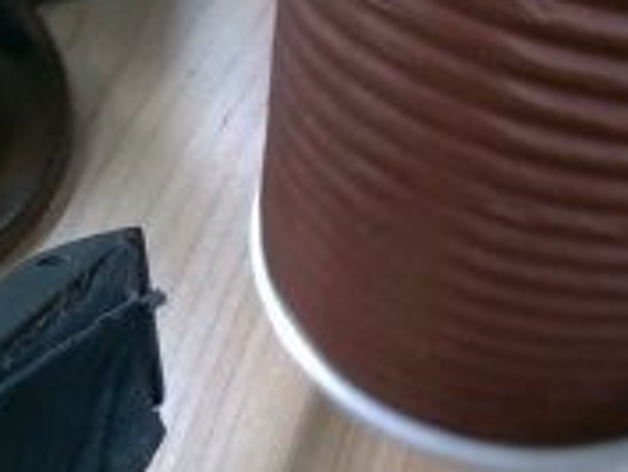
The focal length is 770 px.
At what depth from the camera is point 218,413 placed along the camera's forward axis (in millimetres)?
182

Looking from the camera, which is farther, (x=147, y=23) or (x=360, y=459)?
(x=147, y=23)

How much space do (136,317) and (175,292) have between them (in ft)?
0.345

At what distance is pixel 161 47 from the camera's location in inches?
8.88

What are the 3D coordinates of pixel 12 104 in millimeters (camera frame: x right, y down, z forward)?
(-71, -31, 199)

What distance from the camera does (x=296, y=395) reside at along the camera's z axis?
0.185 metres

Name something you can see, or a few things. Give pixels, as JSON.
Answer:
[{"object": "brown cup", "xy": [590, 140]}]

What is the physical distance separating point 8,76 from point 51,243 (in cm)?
4.3

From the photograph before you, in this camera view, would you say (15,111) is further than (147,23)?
No

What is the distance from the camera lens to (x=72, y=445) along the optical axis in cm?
7.8

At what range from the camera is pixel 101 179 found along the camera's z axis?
206 mm

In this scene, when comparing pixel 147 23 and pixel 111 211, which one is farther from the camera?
pixel 147 23

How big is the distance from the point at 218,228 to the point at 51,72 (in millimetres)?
56

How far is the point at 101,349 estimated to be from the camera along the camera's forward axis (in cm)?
8.3

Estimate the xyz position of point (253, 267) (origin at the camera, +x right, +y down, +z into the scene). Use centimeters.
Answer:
(-1.4, 0.8, 19.9)

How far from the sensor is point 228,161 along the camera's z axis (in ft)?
0.694

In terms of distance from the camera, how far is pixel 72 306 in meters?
0.080

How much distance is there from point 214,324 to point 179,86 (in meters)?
0.070
